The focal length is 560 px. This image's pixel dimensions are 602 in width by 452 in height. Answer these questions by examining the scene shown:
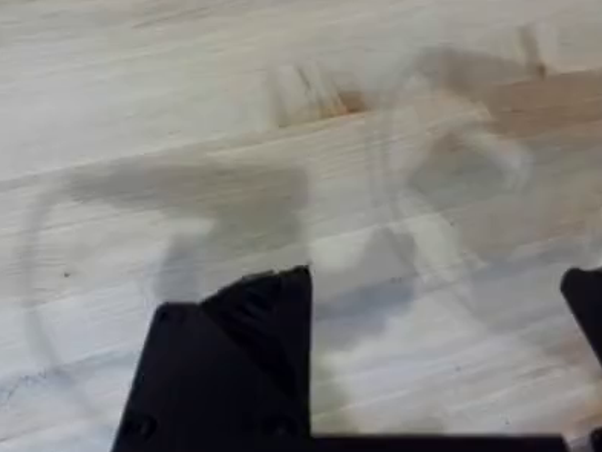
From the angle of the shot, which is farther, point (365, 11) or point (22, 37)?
point (365, 11)

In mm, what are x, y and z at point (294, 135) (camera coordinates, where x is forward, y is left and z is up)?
(440, 5, 71)

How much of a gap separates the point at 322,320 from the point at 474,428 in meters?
0.167

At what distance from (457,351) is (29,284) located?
34.1cm

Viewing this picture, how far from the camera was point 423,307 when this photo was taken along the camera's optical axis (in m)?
0.463

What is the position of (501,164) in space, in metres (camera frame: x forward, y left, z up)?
(0.474, -0.171, 0.052)

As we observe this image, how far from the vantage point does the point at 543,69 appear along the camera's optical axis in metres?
0.480

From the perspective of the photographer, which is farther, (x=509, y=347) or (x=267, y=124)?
(x=509, y=347)

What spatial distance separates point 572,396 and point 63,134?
475 mm

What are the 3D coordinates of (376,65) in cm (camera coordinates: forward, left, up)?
(44.8, -6.0, 12.8)

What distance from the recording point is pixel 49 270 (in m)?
0.408

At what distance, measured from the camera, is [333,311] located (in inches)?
17.64

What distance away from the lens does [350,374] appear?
452mm

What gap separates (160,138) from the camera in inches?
16.60

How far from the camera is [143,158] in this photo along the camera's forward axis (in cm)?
41.9

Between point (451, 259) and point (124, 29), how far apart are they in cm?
31.2

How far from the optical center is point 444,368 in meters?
0.467

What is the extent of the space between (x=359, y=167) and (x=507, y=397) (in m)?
0.239

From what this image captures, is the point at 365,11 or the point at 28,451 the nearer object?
the point at 28,451

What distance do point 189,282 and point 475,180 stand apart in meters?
0.251

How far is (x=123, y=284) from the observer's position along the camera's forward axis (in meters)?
0.418
